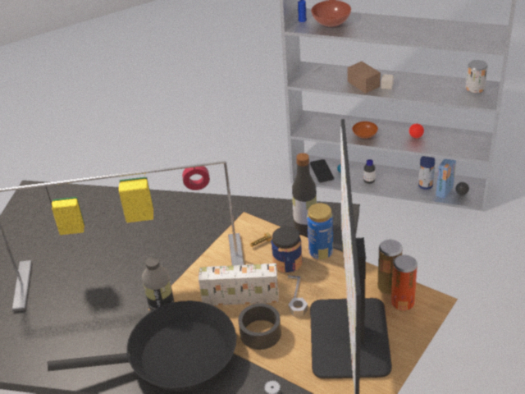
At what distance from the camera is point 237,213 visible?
2.134m

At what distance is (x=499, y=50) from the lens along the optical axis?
9.507ft

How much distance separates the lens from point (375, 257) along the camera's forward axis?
10.555 feet

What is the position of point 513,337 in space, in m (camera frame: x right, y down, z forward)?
(0.888, 0.499, 2.870)

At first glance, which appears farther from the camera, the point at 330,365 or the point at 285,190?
the point at 285,190

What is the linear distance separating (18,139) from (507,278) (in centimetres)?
239.9

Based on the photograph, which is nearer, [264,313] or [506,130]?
[264,313]

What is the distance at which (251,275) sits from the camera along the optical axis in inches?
72.23

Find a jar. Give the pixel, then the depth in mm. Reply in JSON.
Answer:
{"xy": [320, 231], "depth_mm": 1913}

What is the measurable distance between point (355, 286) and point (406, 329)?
19.71 inches

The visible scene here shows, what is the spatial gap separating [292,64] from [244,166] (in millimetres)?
619

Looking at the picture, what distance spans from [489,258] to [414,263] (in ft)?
4.955

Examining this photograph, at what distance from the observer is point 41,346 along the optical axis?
1.836m

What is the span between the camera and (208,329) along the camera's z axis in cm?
183.3

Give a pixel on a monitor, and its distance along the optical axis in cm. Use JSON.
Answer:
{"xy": [335, 314], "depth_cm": 183.3}

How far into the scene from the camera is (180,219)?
213.2 centimetres

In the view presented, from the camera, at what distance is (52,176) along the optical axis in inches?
147.96

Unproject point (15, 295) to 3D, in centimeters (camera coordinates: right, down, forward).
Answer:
(-59.4, 23.7, 194.4)
